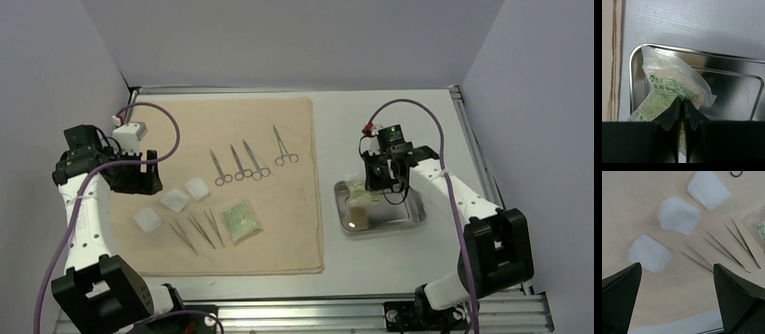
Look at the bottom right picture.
Taken left-right from the claw, the tweezers at (723, 249) is located 8.6 cm right.
In the gripper's forward direction, the gap from the tips to the tweezers at (723, 249) measures 11.9 cm.
